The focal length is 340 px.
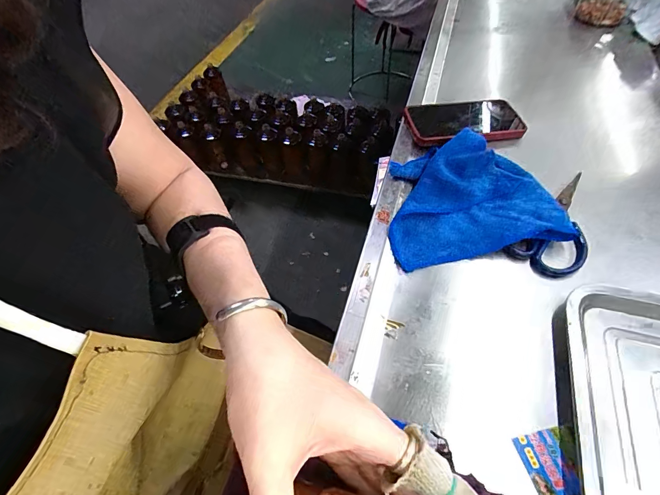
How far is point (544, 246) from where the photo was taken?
0.387 metres

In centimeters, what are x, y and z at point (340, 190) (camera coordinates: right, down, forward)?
(3.8, -21.2, 128.0)

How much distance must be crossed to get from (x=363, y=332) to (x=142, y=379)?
0.196 metres

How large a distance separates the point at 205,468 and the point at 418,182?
0.407 meters

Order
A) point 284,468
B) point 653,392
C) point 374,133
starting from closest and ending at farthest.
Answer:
point 284,468 → point 653,392 → point 374,133

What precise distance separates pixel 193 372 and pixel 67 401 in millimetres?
192

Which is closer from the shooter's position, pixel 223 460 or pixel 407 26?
pixel 223 460

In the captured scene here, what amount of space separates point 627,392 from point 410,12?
58.07 inches

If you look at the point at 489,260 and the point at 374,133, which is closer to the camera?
the point at 489,260

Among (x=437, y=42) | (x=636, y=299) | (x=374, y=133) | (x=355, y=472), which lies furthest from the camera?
(x=374, y=133)

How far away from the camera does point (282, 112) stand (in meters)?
1.304

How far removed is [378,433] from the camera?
0.579 ft

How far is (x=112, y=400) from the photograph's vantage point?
0.591 ft

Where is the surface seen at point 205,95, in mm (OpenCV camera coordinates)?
(-497, -608, 1378)

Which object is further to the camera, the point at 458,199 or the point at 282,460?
the point at 458,199

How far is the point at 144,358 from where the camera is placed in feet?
0.660

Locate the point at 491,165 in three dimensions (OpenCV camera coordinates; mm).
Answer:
(206, -105, 441)

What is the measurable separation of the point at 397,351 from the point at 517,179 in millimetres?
271

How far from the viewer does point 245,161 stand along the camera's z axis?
135.4 centimetres

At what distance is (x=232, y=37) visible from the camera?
2.020 m

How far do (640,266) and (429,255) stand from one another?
0.815 ft

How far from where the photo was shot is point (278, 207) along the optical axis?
4.462 ft

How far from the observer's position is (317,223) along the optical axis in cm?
133.8
